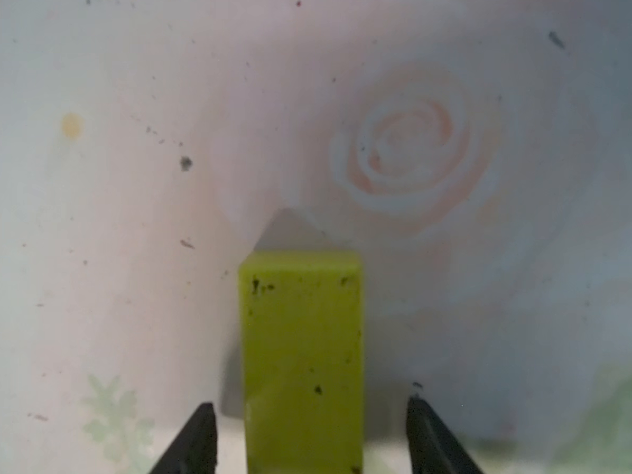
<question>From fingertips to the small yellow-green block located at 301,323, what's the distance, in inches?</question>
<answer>1.1 in</answer>
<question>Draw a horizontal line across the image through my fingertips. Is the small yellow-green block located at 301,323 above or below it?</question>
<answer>above</answer>
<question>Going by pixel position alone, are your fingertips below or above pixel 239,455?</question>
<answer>above</answer>
